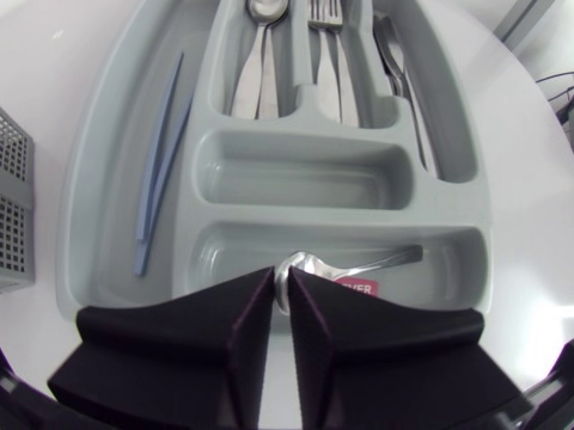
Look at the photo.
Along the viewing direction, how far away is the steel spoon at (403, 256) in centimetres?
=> 17.7 cm
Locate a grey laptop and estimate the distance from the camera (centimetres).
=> No grey laptop in view
